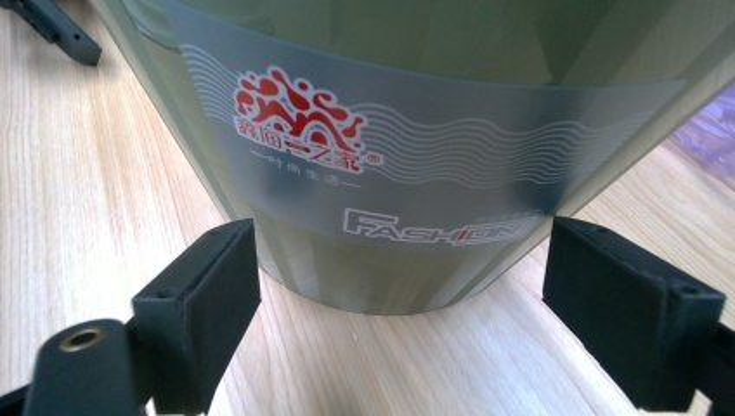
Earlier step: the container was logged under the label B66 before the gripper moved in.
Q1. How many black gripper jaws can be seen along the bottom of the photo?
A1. Two black gripper jaws can be seen, one on each side.

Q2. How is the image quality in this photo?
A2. Bright but slightly soft and grainy

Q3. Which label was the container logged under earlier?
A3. The container was logged under the label B66.

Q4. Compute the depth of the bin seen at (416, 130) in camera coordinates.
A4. 58 millimetres.

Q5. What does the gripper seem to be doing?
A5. It seems to be reaching toward a greenish container on a wooden surface, with its jaws open.

